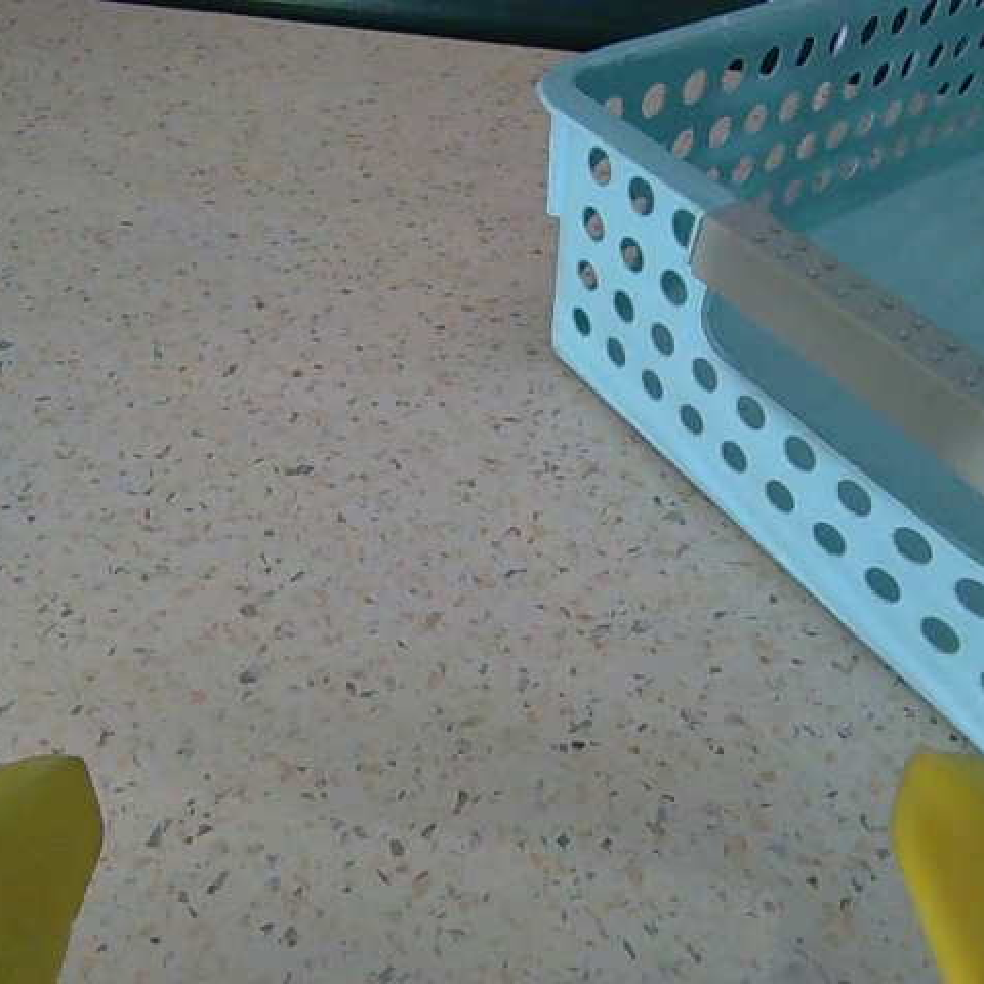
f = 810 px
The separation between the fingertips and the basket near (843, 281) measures 10 centimeters.
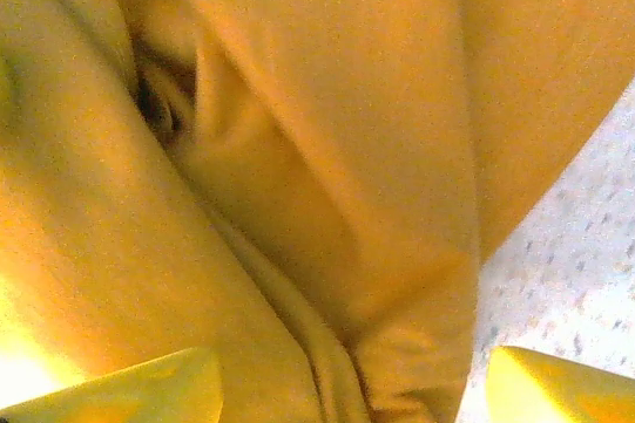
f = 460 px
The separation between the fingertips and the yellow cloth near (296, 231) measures 6 centimeters.
